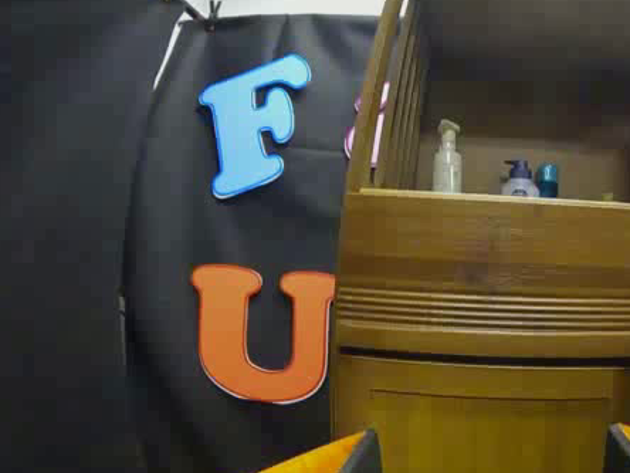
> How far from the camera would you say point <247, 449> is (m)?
~0.790 m
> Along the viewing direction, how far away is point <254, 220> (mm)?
~856 mm
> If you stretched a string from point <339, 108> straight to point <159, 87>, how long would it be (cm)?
~41.8 cm
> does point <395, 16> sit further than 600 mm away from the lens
No
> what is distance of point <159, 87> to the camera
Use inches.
~36.4 in
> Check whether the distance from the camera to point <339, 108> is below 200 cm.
Yes
